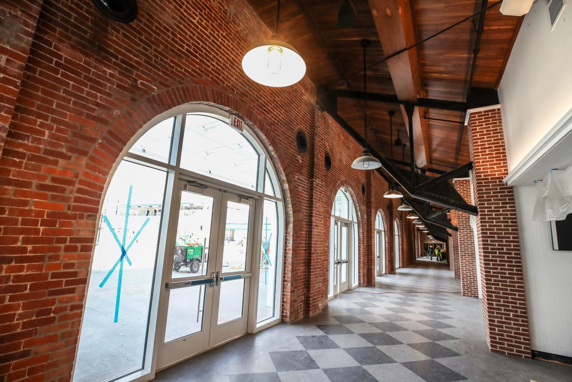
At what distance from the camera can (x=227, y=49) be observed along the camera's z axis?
3791mm

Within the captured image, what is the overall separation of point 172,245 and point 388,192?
6.13 m

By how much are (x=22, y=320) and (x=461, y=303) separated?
28.1ft

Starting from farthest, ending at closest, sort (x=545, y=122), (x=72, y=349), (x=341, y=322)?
1. (x=341, y=322)
2. (x=545, y=122)
3. (x=72, y=349)

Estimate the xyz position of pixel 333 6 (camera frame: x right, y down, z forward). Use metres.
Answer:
(0.68, -2.64, 3.97)

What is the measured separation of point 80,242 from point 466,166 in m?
5.76

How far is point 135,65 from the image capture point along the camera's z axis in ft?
8.70

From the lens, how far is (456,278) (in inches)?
495

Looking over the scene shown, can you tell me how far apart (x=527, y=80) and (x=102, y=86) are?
187 inches

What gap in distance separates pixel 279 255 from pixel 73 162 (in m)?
3.52

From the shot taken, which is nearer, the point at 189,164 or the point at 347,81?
the point at 189,164

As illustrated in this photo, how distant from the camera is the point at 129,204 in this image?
2.87 m

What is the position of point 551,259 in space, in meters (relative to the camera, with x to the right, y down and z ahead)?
(3.74, 0.96, 3.90)

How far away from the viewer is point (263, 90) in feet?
14.7

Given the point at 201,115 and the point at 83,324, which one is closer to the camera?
the point at 83,324

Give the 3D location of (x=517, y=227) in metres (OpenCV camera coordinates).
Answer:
(3.48, 0.54, 4.17)

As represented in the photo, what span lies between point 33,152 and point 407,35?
425 cm

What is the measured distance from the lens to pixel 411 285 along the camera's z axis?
10.2m

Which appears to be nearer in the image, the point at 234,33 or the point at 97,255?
the point at 97,255

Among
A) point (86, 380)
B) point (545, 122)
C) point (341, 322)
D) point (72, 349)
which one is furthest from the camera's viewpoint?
point (341, 322)

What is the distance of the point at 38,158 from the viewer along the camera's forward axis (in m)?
1.99

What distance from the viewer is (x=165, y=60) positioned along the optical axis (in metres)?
2.94

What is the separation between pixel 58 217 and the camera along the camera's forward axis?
6.79 ft
